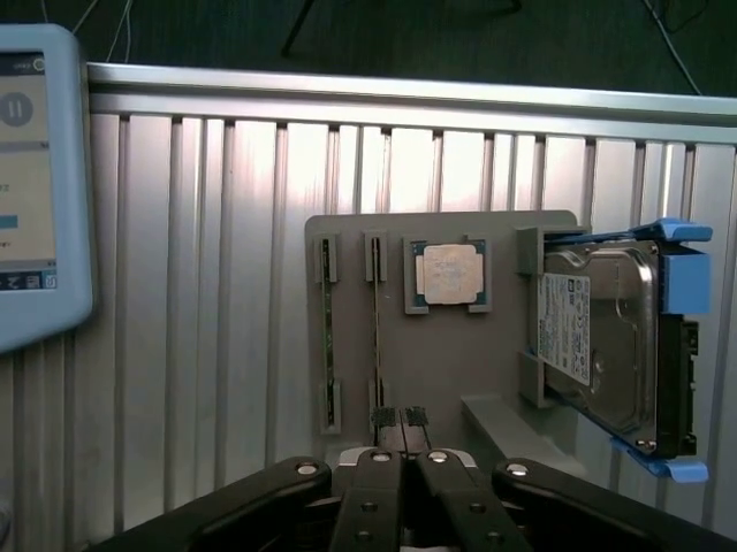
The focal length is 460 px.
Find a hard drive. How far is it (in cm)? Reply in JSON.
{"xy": [615, 355], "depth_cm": 22.7}
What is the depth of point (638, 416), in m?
0.211
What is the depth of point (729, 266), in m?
0.359
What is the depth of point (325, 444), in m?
0.349
